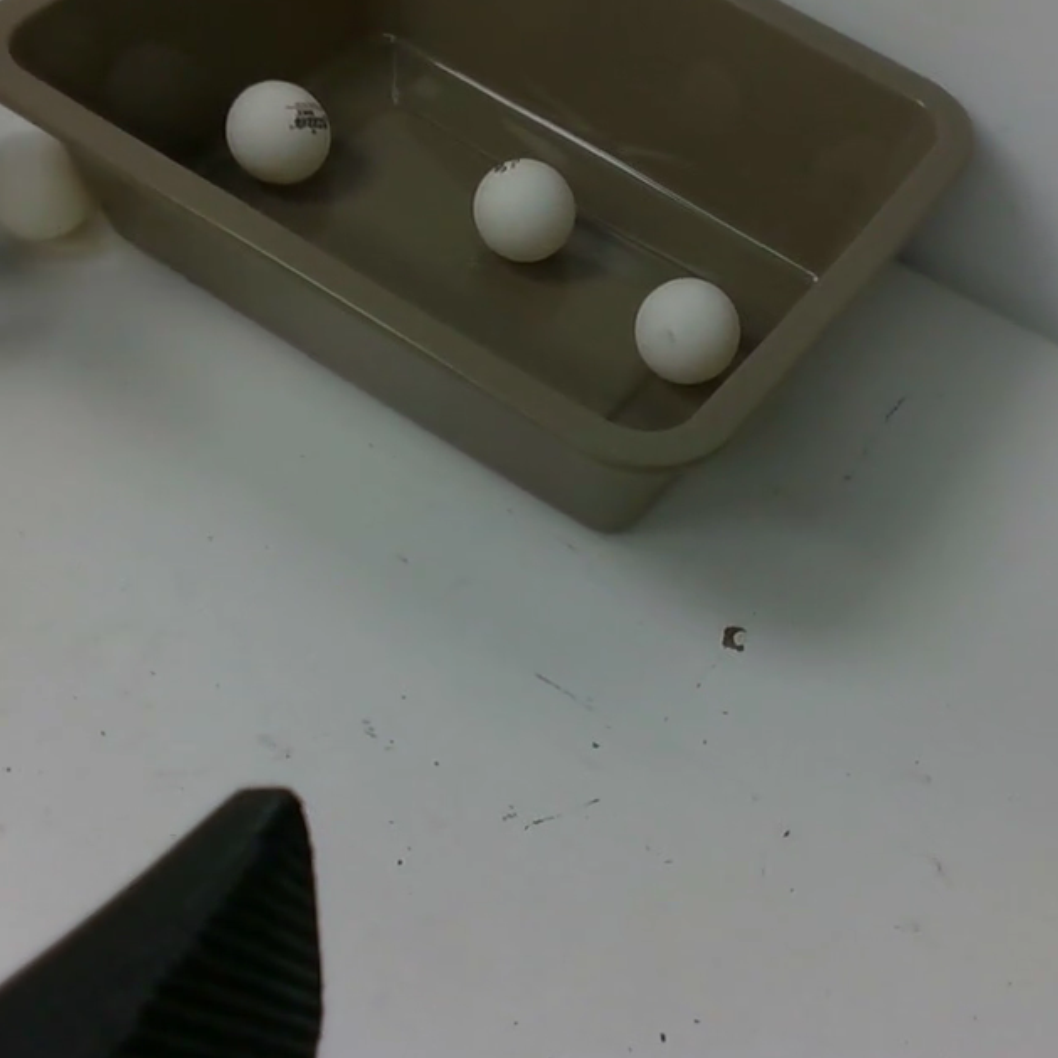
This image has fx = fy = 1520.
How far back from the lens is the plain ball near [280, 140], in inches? Roughly 23.2 inches from the viewpoint.
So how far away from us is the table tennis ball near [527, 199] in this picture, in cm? I'd estimate 58.6 centimeters.
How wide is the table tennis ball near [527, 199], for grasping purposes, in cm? I'd estimate 3.9 centimeters.
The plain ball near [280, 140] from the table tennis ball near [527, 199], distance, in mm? My estimate is 98 millimeters.
